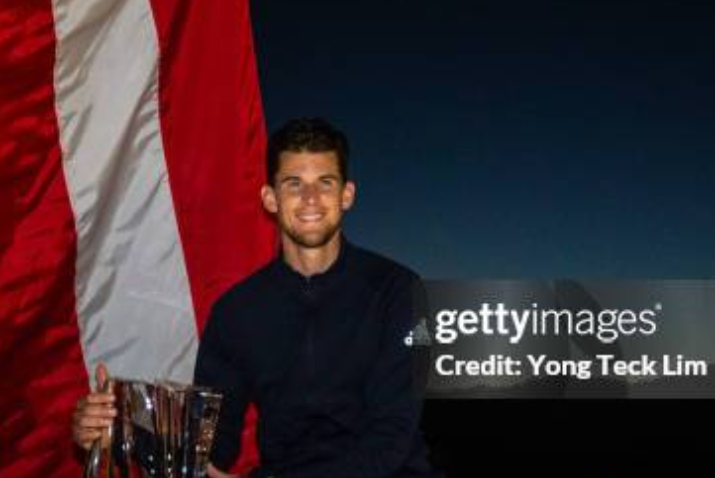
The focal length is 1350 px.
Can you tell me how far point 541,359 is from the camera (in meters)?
17.8

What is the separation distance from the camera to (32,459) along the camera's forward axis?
3.85 meters

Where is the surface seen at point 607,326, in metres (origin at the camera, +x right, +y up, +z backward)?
(2.95, -1.03, -16.13)

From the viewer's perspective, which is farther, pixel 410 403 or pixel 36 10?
pixel 36 10

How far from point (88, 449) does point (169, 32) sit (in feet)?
4.98

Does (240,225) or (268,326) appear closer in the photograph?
(268,326)

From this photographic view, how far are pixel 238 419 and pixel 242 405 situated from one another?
4cm

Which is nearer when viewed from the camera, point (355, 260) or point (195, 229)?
point (355, 260)

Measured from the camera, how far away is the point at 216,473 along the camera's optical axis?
11.3ft

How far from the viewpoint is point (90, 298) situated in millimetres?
4024

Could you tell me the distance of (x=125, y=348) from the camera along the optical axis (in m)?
4.05

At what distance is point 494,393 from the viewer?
53.2ft

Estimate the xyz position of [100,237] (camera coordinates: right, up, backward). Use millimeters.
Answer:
(-780, 6, -4055)

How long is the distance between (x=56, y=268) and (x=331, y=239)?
1006 millimetres

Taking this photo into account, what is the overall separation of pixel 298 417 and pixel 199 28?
1.57 metres

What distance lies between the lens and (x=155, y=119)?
424 cm

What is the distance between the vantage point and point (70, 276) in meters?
4.00

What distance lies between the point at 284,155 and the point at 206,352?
21.7 inches

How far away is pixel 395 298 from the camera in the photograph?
338 cm

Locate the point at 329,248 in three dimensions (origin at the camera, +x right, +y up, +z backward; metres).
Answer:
(-0.07, -0.03, -3.44)

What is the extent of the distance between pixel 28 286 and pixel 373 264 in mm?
1111
